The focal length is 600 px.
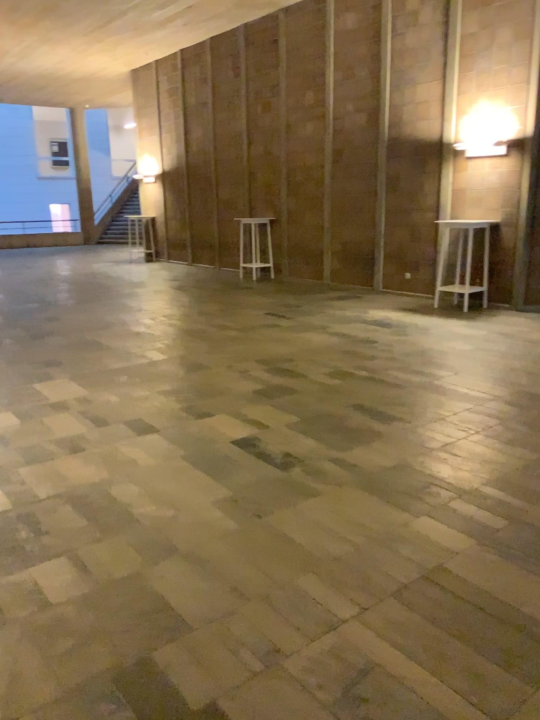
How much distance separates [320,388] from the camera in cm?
476

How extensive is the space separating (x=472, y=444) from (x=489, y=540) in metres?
1.10

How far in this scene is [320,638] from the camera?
2.09m

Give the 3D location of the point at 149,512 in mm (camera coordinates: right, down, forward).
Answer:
(-591, 788, 2945)

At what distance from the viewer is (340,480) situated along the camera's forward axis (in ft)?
10.7

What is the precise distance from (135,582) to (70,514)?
696mm

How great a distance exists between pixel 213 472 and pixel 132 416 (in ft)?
3.59

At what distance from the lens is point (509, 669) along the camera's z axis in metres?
1.95

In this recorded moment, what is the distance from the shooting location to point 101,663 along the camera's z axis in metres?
1.98

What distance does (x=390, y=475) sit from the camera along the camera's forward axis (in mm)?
3318

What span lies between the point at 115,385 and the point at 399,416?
2.26m

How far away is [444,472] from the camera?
335 cm

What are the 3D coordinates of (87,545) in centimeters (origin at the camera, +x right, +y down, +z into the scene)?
(-81, 86, 266)

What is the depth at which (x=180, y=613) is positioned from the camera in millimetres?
2221

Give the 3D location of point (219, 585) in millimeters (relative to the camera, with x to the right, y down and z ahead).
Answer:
(-197, 930, 2385)

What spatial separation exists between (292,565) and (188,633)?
1.84 feet

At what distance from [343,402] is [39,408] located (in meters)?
2.24

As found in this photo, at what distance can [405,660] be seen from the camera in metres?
1.99

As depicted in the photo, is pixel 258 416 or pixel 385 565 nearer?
pixel 385 565
